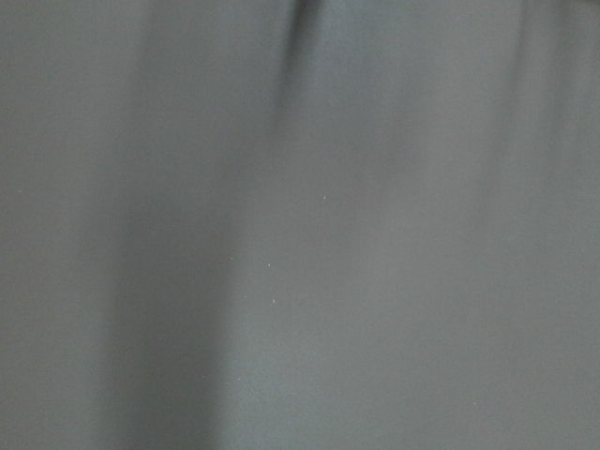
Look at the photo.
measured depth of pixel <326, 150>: 37.4 cm
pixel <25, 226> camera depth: 35.8 cm
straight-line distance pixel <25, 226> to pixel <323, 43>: 29.4 cm
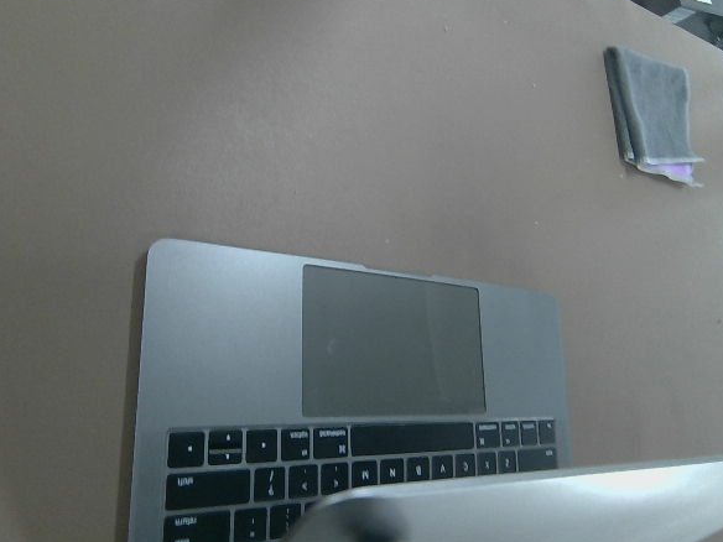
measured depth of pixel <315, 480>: 30.3 cm
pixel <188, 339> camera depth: 28.3 cm
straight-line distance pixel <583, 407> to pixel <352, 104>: 29.0 cm
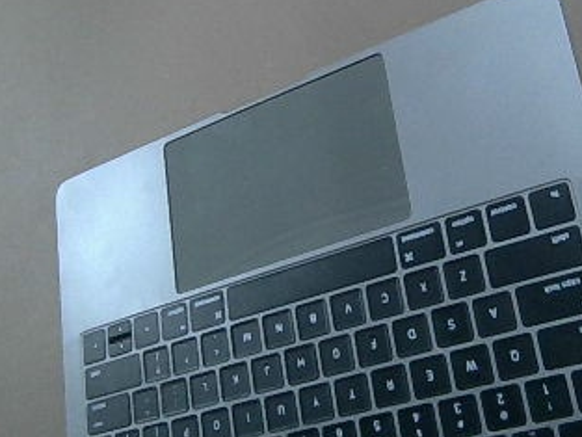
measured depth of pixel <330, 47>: 43.4 cm
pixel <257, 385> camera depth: 40.4 cm
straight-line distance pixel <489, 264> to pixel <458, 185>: 3.9 cm
